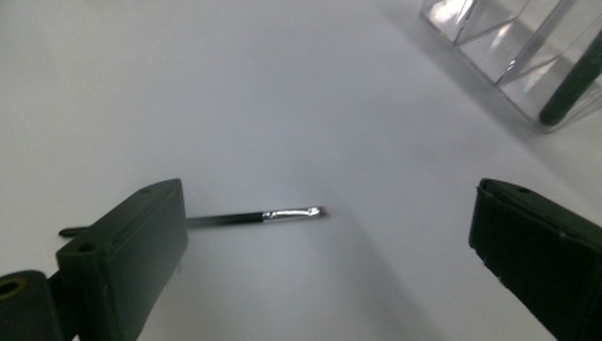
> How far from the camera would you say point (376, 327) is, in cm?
Its depth is about 14.5cm.
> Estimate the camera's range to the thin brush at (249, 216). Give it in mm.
Around 170mm.
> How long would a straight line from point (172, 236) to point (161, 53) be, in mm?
Best guess: 194mm.
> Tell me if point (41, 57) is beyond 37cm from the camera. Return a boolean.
false
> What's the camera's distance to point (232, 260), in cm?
About 16.2cm.
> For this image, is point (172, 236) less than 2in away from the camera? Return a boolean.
false
